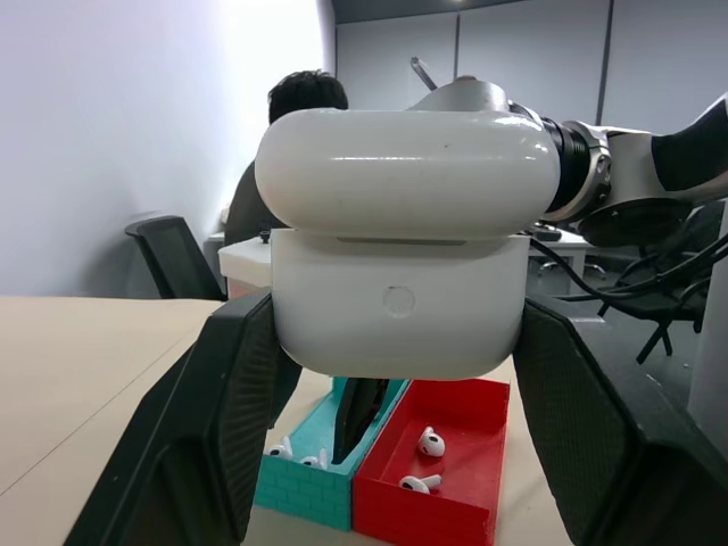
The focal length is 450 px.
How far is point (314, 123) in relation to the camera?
0.258 feet

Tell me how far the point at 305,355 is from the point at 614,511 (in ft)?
0.188

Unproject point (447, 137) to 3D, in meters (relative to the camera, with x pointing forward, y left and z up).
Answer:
(0.076, -0.015, 0.024)

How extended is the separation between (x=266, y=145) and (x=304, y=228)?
0.016m

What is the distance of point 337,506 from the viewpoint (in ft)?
0.928

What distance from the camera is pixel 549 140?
81mm

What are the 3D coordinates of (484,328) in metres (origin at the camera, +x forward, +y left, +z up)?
(0.086, -0.023, -0.010)

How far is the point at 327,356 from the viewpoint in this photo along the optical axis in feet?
0.294

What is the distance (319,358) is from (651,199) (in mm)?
311

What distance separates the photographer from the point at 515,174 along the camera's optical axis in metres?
0.075

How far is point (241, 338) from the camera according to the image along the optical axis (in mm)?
74

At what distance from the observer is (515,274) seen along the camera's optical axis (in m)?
0.087

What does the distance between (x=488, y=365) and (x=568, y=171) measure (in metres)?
0.262

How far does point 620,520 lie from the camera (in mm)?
63

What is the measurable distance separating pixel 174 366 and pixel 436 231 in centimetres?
4.8

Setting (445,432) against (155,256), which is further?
(155,256)

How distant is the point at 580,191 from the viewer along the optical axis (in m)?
0.314

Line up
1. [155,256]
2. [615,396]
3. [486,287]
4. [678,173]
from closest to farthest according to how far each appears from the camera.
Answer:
[615,396] < [486,287] < [678,173] < [155,256]

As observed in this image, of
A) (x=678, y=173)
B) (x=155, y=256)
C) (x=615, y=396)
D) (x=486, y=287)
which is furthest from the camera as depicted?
(x=155, y=256)

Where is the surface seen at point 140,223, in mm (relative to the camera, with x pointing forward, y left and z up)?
(1070, 528, 129)

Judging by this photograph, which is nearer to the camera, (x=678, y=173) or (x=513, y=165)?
(x=513, y=165)

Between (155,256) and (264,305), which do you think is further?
(155,256)

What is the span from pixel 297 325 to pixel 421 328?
0.079 ft
